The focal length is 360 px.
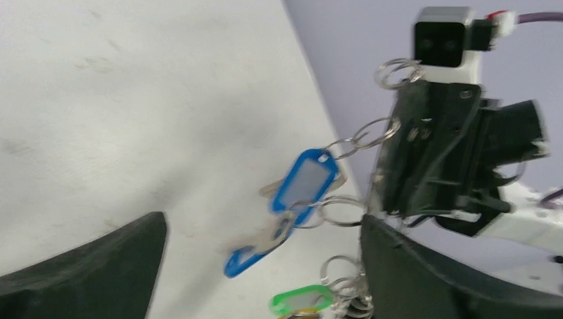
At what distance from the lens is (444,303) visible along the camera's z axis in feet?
0.24

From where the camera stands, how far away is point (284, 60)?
2.238 feet

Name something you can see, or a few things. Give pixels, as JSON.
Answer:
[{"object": "blue tag", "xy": [305, 179]}, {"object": "green tag", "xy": [300, 297]}]

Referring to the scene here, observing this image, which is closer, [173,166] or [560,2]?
[173,166]

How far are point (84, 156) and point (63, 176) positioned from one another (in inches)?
1.07

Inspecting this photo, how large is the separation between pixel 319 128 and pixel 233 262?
38.9cm

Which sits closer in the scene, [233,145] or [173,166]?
[173,166]

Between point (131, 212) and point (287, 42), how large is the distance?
500 millimetres

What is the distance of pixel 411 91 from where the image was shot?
0.28 metres

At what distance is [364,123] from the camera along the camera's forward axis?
0.87 metres

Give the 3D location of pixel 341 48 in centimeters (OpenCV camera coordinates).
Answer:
(13.7, -25.2, 83.5)

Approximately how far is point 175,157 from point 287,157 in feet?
0.79

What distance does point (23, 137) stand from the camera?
0.896 ft

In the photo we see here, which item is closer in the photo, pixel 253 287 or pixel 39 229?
pixel 39 229

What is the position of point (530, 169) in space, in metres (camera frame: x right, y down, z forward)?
(0.510, 0.021, 0.738)

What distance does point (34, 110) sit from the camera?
28.5 centimetres

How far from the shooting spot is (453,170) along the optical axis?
28.1 cm

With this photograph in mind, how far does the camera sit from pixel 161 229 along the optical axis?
0.14m
